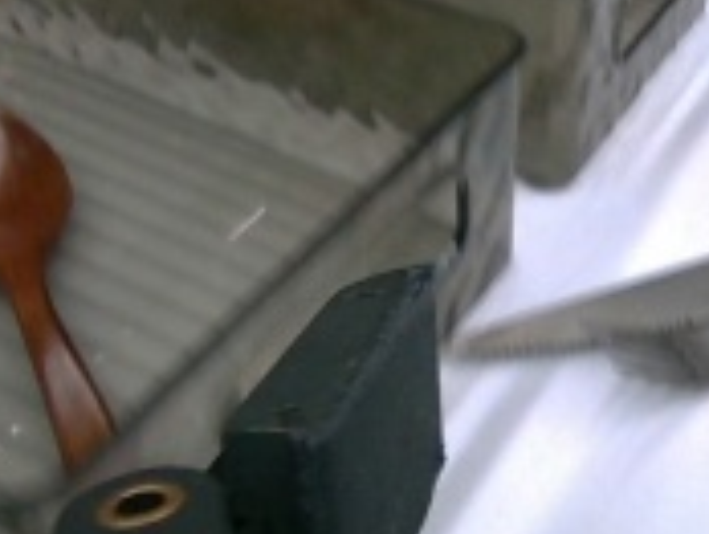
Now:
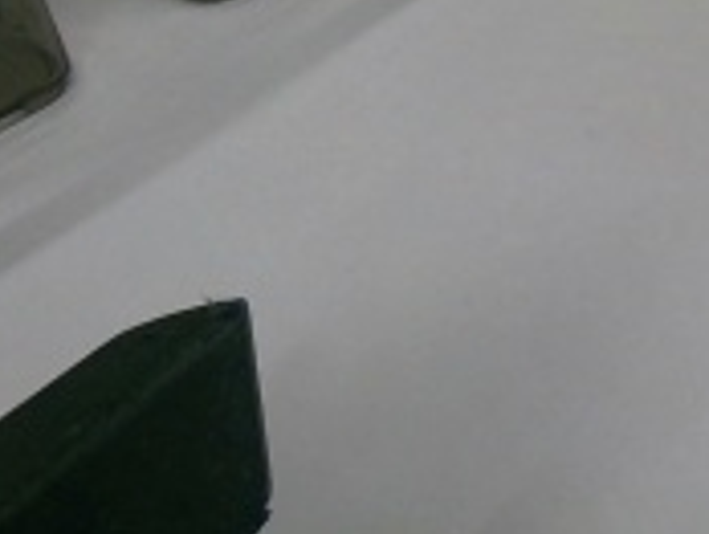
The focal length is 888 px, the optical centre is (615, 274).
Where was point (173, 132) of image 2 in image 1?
out of view
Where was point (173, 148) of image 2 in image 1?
out of view
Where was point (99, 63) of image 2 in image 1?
out of view
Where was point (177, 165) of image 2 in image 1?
out of view
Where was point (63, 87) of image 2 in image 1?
out of view
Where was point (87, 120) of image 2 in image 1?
out of view
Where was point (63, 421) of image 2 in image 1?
on the gripper
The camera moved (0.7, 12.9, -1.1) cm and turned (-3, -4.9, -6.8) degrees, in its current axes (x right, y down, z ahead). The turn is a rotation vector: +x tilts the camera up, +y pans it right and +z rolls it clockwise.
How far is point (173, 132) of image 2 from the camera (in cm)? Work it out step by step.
In image 1: out of view, so can't triangulate
Depth by eye ≈ 17.8 cm
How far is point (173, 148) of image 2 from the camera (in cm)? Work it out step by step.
In image 1: out of view, so can't triangulate
Depth by eye ≈ 17.5 cm
